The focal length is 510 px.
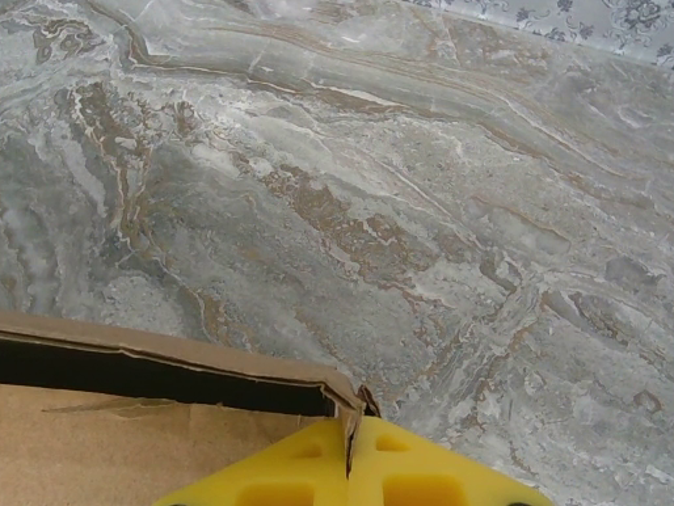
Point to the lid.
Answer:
(78, 464)

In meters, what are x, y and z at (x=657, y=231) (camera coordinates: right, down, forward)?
(0.206, -0.014, 0.325)

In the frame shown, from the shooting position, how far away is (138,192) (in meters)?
0.328

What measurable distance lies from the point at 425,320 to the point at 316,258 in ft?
0.242

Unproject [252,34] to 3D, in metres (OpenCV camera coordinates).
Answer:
(-0.065, -0.169, 0.396)

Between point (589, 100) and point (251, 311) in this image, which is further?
point (589, 100)

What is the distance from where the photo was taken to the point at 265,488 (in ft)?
0.235

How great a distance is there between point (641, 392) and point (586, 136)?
7.04 inches

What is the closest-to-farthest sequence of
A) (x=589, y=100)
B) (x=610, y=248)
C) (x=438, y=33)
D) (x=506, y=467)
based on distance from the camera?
1. (x=506, y=467)
2. (x=610, y=248)
3. (x=589, y=100)
4. (x=438, y=33)

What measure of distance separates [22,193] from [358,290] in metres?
0.222

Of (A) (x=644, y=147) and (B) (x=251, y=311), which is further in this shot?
(A) (x=644, y=147)

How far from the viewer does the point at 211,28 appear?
1.307 feet

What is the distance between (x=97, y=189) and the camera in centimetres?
32.8

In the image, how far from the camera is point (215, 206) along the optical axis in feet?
1.064

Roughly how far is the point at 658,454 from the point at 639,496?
0.025m

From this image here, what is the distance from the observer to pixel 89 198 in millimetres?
325

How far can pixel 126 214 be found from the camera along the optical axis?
320mm

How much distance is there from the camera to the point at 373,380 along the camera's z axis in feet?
0.910
